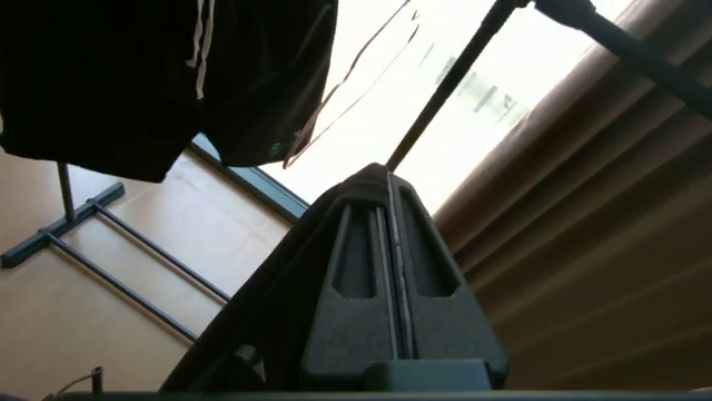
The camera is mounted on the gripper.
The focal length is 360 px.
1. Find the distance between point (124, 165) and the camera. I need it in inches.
About 30.6 inches from the camera.
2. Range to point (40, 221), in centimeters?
About 113.9 centimeters from the camera.
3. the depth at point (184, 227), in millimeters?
1310 millimeters, roughly.
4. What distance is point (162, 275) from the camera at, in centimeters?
Approximately 118.7 centimeters.
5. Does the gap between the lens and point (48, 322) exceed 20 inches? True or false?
true
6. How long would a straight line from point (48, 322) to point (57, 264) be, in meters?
Around 0.181 meters, point to point.
